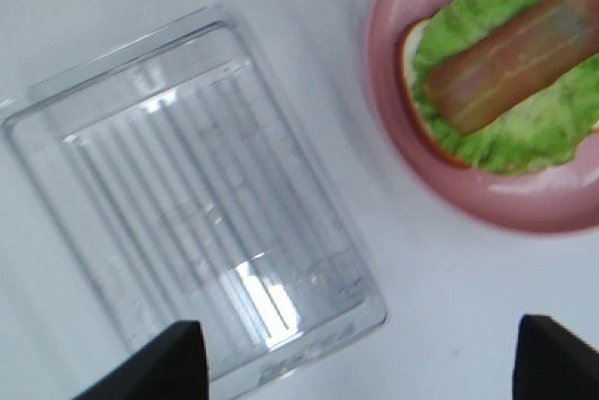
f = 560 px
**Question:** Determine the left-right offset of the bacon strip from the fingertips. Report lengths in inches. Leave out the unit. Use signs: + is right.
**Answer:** +4.3

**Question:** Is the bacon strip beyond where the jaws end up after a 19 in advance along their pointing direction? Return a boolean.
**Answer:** false

